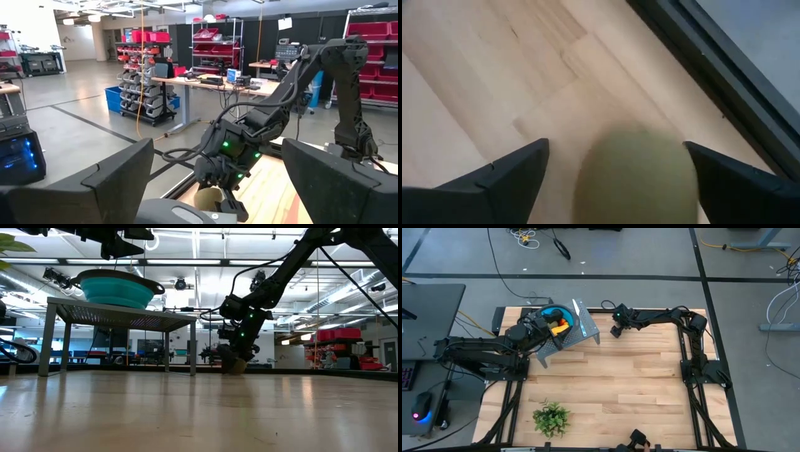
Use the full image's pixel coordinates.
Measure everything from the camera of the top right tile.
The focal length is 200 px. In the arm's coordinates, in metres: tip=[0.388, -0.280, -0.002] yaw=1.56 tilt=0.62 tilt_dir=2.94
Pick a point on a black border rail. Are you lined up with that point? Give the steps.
Black border rail: pixel (725, 93)
Going straight down, the gripper lands at: (616, 149)
Gap right in the image ≈ 0.067 m
Gap up in the image ≈ 0.033 m
Image right, in the arm's axes = (cos(yaw), sin(yaw)) = (cos(1.56), sin(1.56)) = (0.011, 1.000)
Image up, in the arm's axes = (-sin(yaw), cos(yaw)) = (-1.000, 0.011)
Move = gap right · image right + gap up · image up = 0.067 · (0.011, 1.000) + 0.033 · (-1.000, 0.011) = (-0.032, 0.067) m
Goal = tip + move = (0.388, -0.280) + (-0.032, 0.067) = (0.356, -0.213) m
Distance to move = √((-0.032)² + 0.067²) = 0.074 m
Lined up (within 0.02 m)? 0.074 ≥ 0.02, so no
